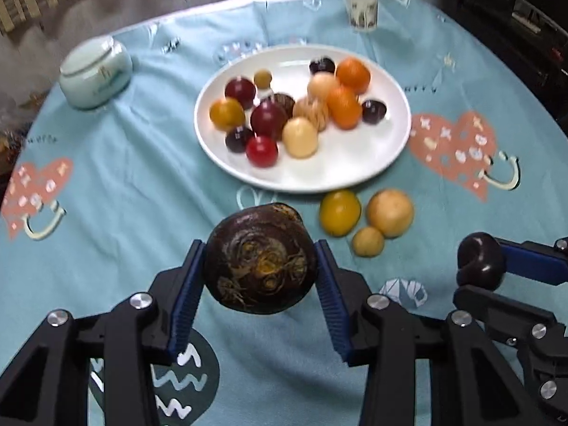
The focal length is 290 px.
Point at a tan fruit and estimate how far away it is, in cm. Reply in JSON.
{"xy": [390, 213], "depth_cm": 23.7}
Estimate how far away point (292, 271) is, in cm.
10.3
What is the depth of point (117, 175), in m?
0.331
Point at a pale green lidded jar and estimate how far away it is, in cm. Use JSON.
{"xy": [96, 73], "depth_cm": 38.8}
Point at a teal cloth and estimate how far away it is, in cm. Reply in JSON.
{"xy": [107, 213], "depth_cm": 29.9}
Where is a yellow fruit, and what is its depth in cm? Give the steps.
Location: (340, 213)
Edges: (340, 190), (340, 237)
Span in the image = 237 − 190 = 47 px
Real span ≈ 4.2 cm
Distance from the camera = focal length × real span / span in the image = 290 × 4.2 / 47 = 25.9 cm
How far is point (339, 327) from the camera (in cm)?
7.5
